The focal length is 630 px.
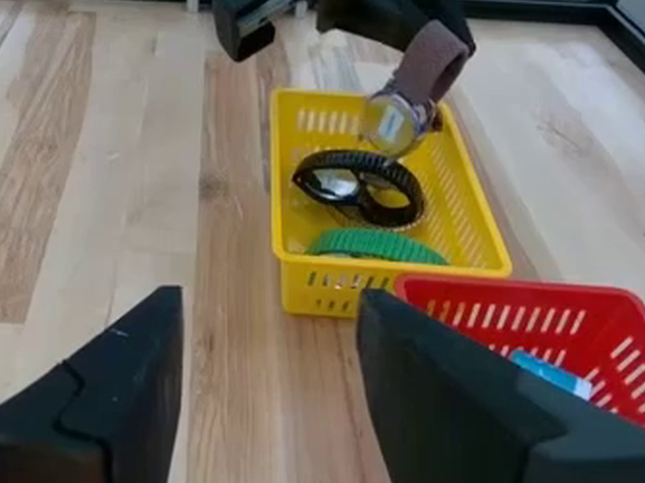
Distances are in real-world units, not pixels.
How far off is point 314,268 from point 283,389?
62 mm

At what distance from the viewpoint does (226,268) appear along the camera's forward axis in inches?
14.10

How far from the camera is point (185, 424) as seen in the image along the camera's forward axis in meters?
0.285

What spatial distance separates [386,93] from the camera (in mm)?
335

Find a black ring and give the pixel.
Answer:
(355, 187)

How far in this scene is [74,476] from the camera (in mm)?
50

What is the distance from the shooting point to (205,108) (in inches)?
18.50

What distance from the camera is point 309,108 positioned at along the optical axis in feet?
1.325

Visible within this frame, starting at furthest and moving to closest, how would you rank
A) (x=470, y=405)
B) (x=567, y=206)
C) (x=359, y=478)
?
(x=567, y=206), (x=359, y=478), (x=470, y=405)

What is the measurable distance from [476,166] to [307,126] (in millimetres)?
136

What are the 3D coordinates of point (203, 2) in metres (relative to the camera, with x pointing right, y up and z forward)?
(-0.116, 0.233, 0.588)

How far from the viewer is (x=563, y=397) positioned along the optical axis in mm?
74

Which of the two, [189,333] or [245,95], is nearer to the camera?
[189,333]

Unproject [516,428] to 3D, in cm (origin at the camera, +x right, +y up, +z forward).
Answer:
(1.9, -1.8, 6.6)

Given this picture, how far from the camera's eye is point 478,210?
13.38 inches

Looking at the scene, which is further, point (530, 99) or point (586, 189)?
point (530, 99)

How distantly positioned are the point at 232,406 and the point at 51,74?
1.075 ft
